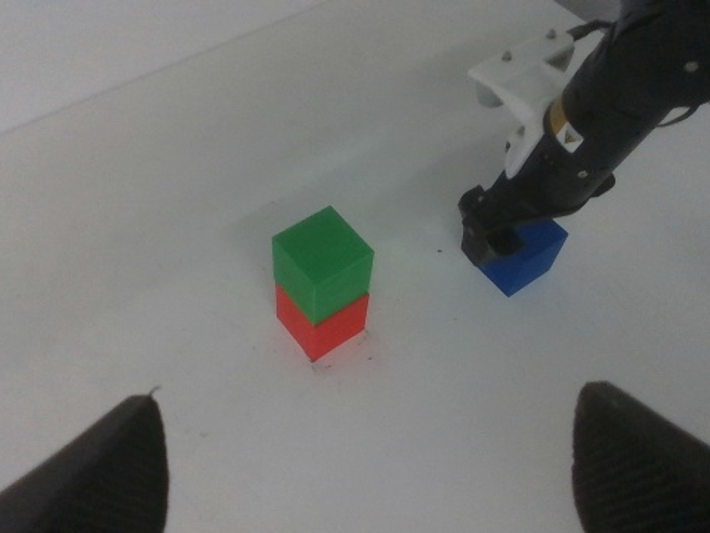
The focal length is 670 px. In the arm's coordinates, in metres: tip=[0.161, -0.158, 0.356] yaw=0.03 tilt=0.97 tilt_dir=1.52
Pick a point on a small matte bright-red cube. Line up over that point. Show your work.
Small matte bright-red cube: pixel (320, 338)
Going straight down, the gripper lands: below the image
Error right in the image ≈ 0.009 m
Error up in the image ≈ 0.194 m
Image right, in the arm's axes = (cos(yaw), sin(yaw)) = (cos(0.03), sin(0.03)) = (1.000, 0.030)
Image up, in the arm's axes = (-sin(yaw), cos(yaw)) = (-0.030, 1.000)
Move = error right * image right + error up * image up = 0.009 * (1.000, 0.030) + 0.194 * (-0.030, 1.000) = (0.003, 0.194) m
New position = tip + move = (0.161, -0.158) + (0.003, 0.194) = (0.164, 0.036) m
Length of the move = sqrt(0.003^2 + 0.194^2) = 0.194 m
Already lined up (within 0.02 m)? 0.194 >= 0.02, so no
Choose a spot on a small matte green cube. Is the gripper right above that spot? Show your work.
Small matte green cube: pixel (323, 256)
Going straight down, the gripper lands: below the image
Error right in the image ≈ 0.007 m
Error up in the image ≈ 0.215 m
Image right, in the arm's axes = (cos(yaw), sin(yaw)) = (cos(0.03), sin(0.03)) = (1.000, 0.030)
Image up, in the arm's axes = (-sin(yaw), cos(yaw)) = (-0.030, 1.000)
Move = error right * image right + error up * image up = 0.007 * (1.000, 0.030) + 0.215 * (-0.030, 1.000) = (0.001, 0.215) m
New position = tip + move = (0.161, -0.158) + (0.001, 0.215) = (0.162, 0.057) m
Length of the move = sqrt(0.001^2 + 0.215^2) = 0.215 m
Lined up (within 0.02 m)? 0.215 >= 0.02, so no
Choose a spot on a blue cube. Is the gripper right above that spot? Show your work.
Blue cube: pixel (514, 271)
Going straight down, the gripper lands: below the image
Error right in the image ≈ 0.165 m
Error up in the image ≈ 0.256 m
Image right, in the arm's axes = (cos(yaw), sin(yaw)) = (cos(0.03), sin(0.03)) = (1.000, 0.030)
Image up, in the arm's axes = (-sin(yaw), cos(yaw)) = (-0.030, 1.000)
Move = error right * image right + error up * image up = 0.165 * (1.000, 0.030) + 0.256 * (-0.030, 1.000) = (0.157, 0.261) m
New position = tip + move = (0.161, -0.158) + (0.157, 0.261) = (0.318, 0.103) m
Length of the move = sqrt(0.157^2 + 0.261^2) = 0.305 m
Lined up (within 0.02 m)? 0.305 >= 0.02, so no
